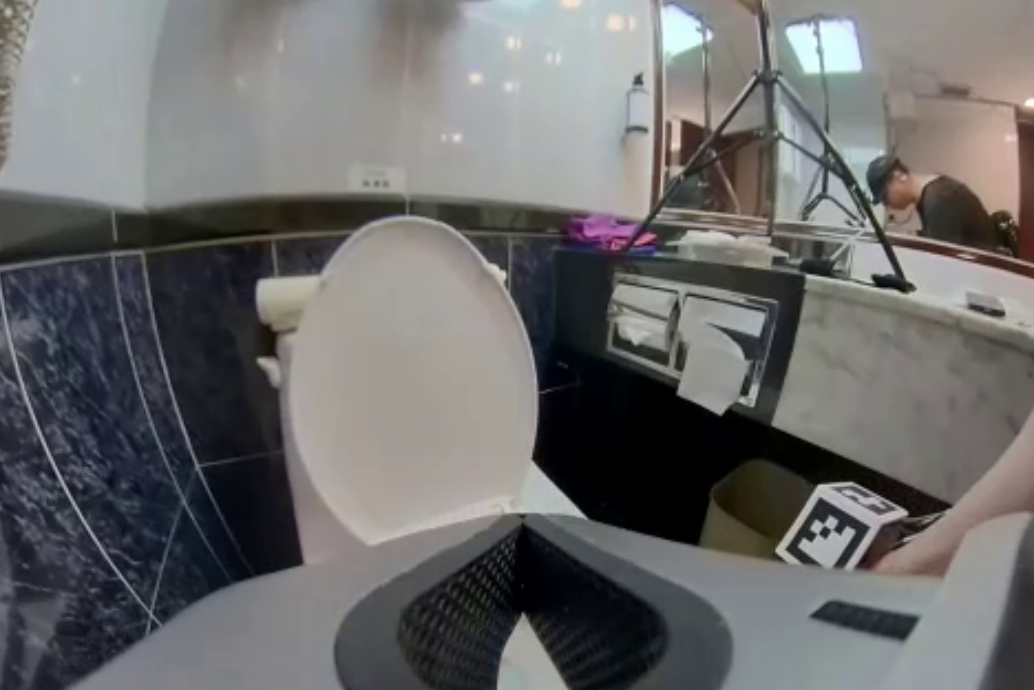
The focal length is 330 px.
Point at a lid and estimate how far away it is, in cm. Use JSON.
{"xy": [414, 392], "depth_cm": 44.4}
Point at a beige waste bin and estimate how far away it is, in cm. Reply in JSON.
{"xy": [761, 498], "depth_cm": 71.0}
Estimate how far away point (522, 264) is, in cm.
74.5
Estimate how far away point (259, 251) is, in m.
0.467
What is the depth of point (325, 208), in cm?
50.5
